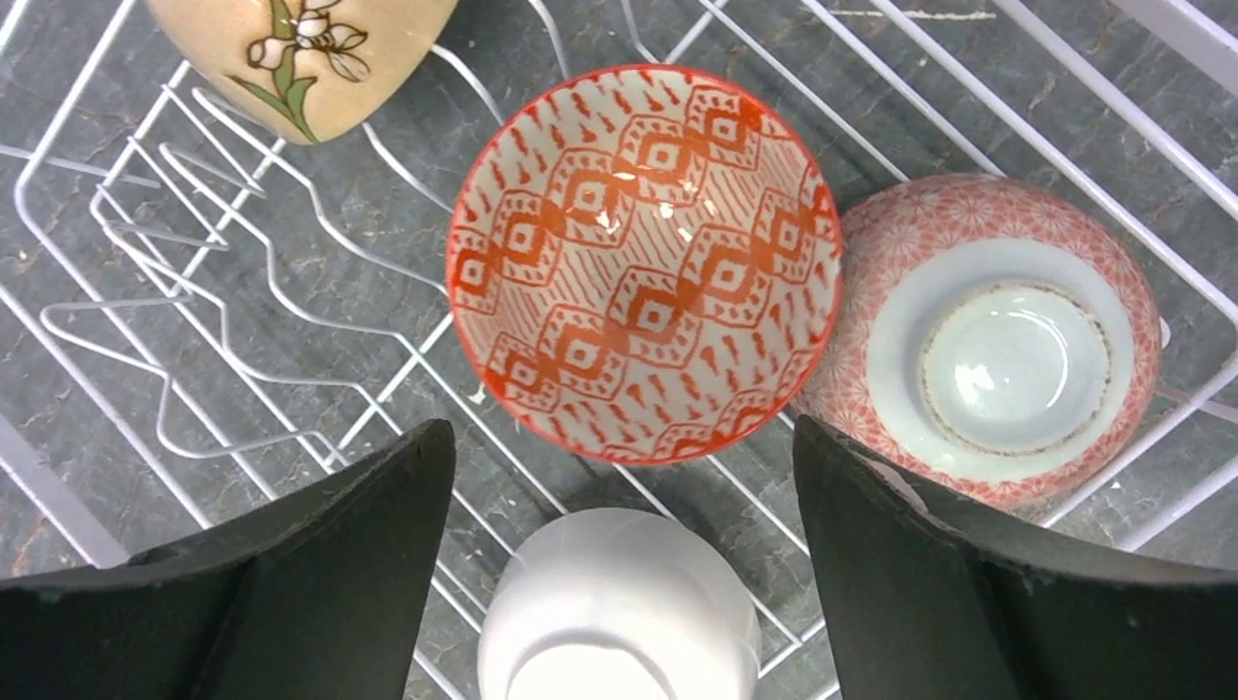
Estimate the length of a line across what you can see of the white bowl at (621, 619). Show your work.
Physical size ~ 9.5 cm
Edge pixels: (491, 604), (751, 604)
Apparent size = 751 - 491 = 260 px
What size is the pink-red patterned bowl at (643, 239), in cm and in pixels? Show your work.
Physical size ~ 11.5 cm
Edge pixels: (643, 66), (643, 463)
Apparent size = 463 - 66 = 397 px
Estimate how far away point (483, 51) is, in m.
0.272
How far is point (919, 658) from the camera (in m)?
0.084
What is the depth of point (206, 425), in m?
0.326
